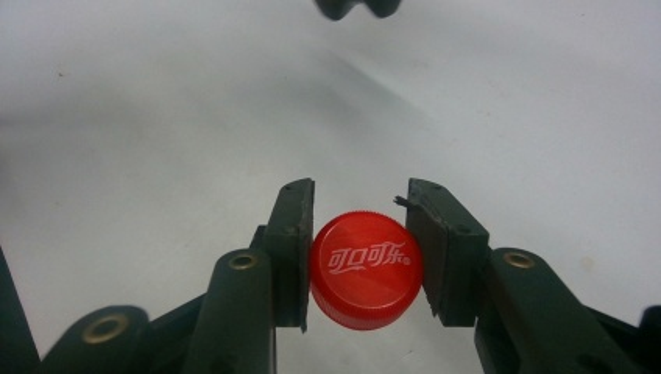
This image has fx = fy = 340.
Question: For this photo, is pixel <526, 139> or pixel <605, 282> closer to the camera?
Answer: Closer: pixel <605, 282>

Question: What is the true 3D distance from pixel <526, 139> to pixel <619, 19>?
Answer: It comes to 12.2 cm.

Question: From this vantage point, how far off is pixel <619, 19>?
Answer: The camera is 22.4 cm from pixel <619, 19>.

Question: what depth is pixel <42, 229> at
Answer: The camera is 20.8 cm from pixel <42, 229>.

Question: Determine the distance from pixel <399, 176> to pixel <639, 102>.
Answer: 14.3 cm

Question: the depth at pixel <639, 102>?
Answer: It's roughly 19.1 cm from the lens.

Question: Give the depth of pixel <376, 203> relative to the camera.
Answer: Its depth is about 18.4 cm.

